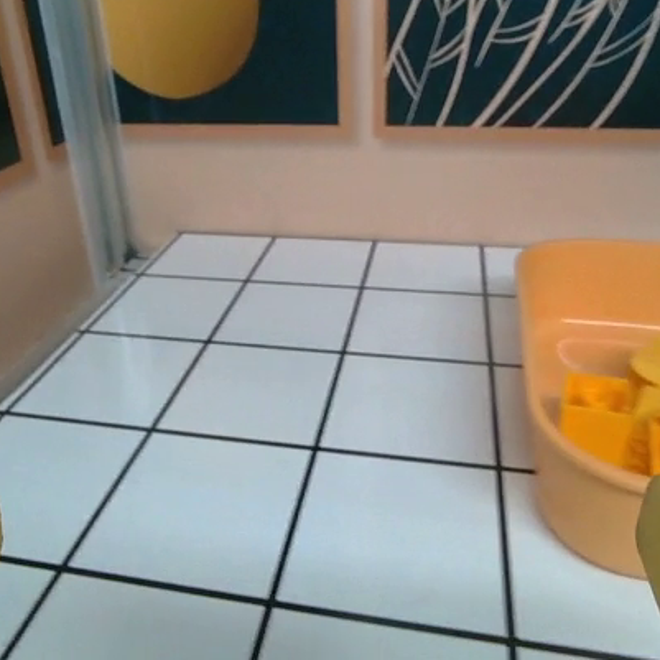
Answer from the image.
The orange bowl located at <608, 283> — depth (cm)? 45 cm
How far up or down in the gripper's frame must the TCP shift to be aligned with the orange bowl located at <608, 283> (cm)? down by 14 cm
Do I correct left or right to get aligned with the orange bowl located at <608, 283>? right
